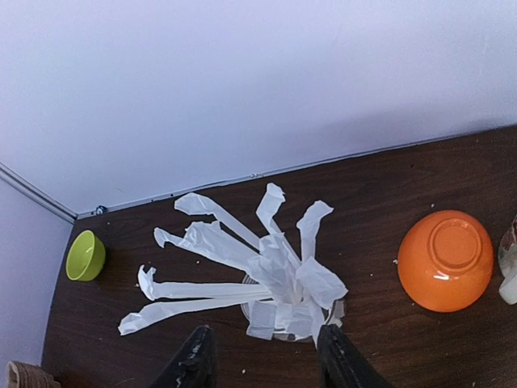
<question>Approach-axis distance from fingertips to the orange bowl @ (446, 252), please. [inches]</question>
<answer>around 4.5 in</answer>
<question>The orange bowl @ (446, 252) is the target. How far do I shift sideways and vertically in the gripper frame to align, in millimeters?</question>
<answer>right by 174 mm, down by 52 mm</answer>
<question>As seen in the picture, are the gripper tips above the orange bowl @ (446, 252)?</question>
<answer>no</answer>
